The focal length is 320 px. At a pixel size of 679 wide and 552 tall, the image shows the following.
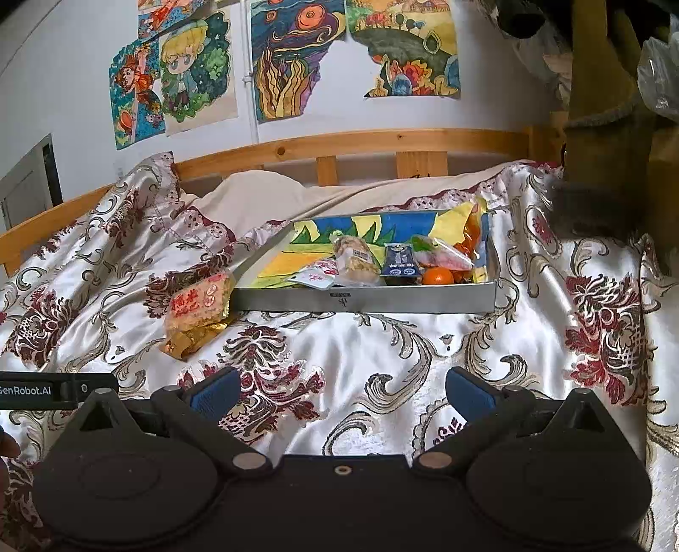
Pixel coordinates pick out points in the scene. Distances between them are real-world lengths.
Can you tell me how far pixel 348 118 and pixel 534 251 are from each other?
0.579 m

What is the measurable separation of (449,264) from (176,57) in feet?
3.154

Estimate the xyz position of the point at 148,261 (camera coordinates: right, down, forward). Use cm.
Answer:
(-34.3, -5.6, 48.1)

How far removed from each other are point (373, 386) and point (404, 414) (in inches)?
1.69

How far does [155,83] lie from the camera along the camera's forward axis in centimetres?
69.0

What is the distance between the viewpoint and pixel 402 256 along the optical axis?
384 millimetres

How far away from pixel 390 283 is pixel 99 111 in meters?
1.198

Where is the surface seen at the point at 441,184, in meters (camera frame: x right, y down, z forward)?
(0.198, -0.222, 0.600)

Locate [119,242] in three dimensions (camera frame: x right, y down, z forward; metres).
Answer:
(-0.440, -0.100, 0.505)

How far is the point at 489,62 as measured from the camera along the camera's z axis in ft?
1.852

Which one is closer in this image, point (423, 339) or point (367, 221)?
point (423, 339)

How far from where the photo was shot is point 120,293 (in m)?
0.395

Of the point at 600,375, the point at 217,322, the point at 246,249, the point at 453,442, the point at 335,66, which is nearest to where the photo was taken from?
the point at 453,442

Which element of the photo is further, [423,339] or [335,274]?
[335,274]

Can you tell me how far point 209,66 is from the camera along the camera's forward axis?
0.661 meters

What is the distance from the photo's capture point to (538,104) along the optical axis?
0.583 meters

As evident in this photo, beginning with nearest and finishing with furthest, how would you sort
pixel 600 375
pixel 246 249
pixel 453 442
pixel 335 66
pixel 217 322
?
pixel 453 442 < pixel 600 375 < pixel 217 322 < pixel 246 249 < pixel 335 66

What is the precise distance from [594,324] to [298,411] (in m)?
0.296

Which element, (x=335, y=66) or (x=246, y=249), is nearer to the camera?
(x=246, y=249)

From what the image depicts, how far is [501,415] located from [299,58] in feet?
2.813

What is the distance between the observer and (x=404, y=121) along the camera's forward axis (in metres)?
0.685

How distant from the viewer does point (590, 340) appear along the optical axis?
227 millimetres

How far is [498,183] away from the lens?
51.3 cm
